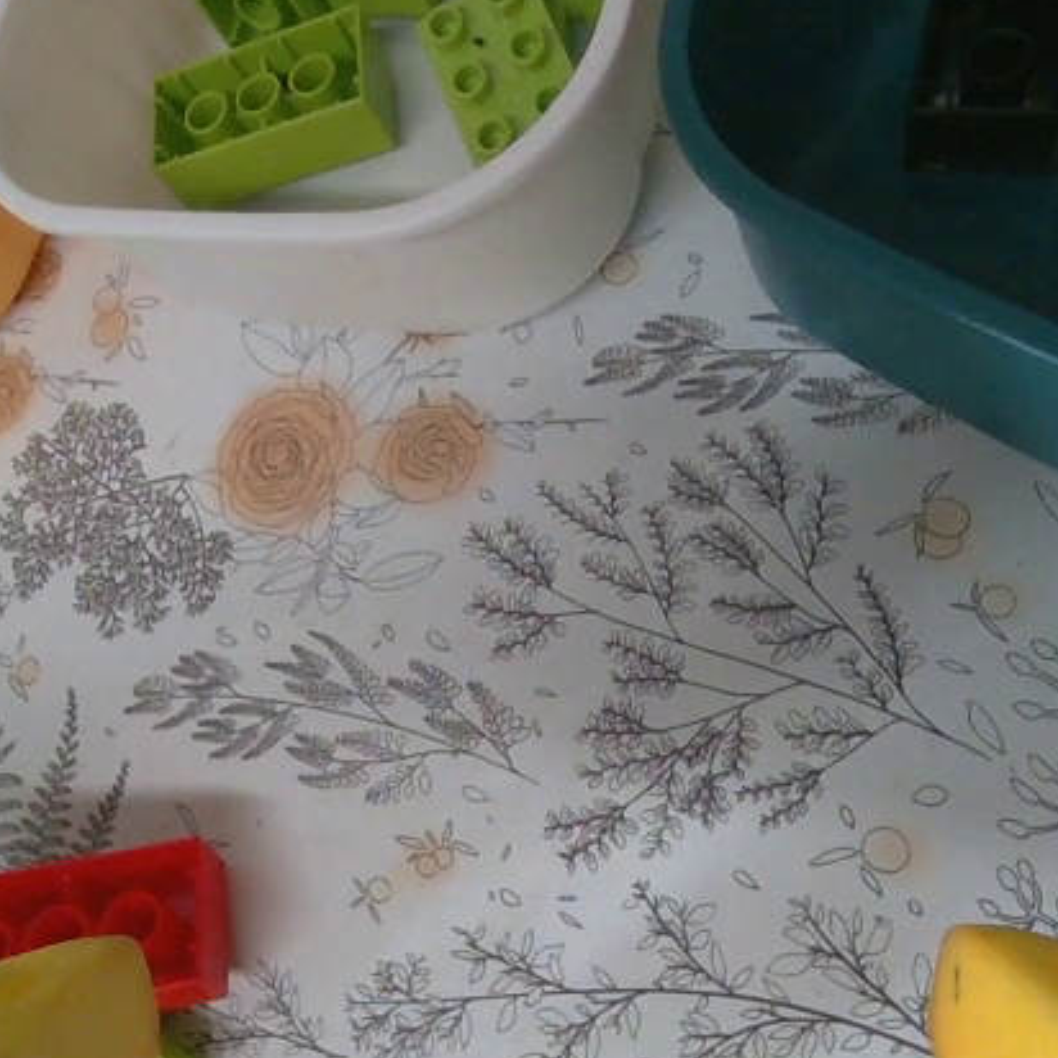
### After a quarter turn to the right, which edge would the long lime green plastic brick at (299, 104) be closer to, the bottom or top?
top

### Which half of the photo would a careless crop have to discard to lose the part of the teal tray at (930, 276), right or left?
right

